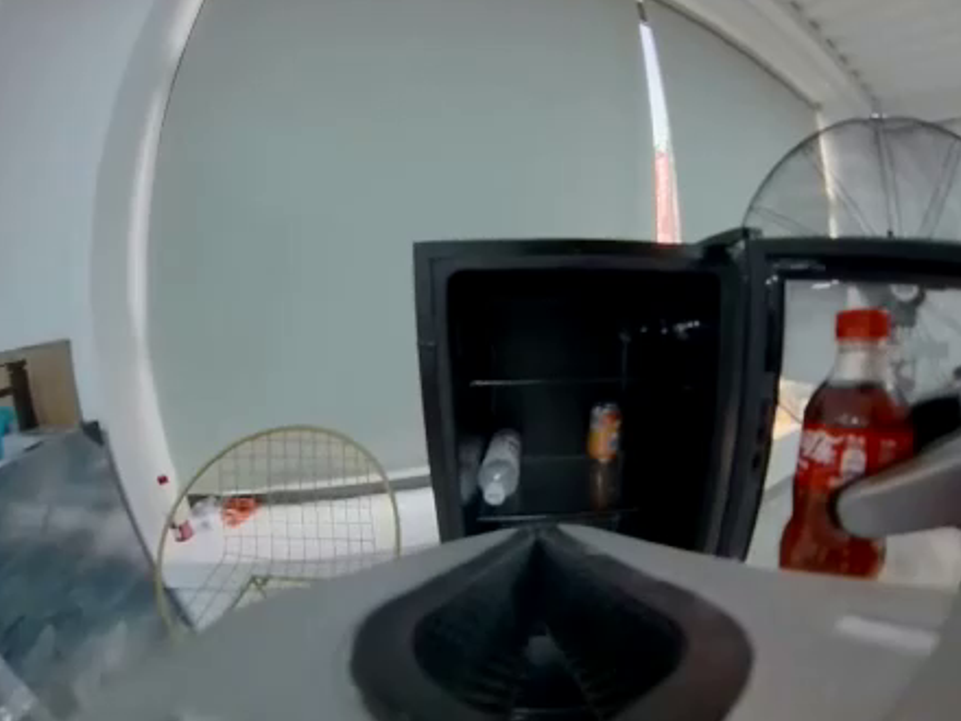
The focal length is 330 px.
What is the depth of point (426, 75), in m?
0.814
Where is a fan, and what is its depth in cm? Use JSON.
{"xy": [295, 505], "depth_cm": 89.7}
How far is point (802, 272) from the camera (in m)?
0.268
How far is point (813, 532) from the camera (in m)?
0.120
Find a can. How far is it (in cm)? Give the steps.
Position in the image: (606, 420)
Endpoints: (602, 462), (607, 403)
Apparent size = √((607 − 602)² + (462 − 403)²) = 59 px
Actual size ≈ 12.2 cm
Depth = focal length × actual size / apparent size = 330 × 12.2 / 59 = 68.2 cm
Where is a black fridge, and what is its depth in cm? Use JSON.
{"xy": [538, 335], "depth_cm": 64.7}
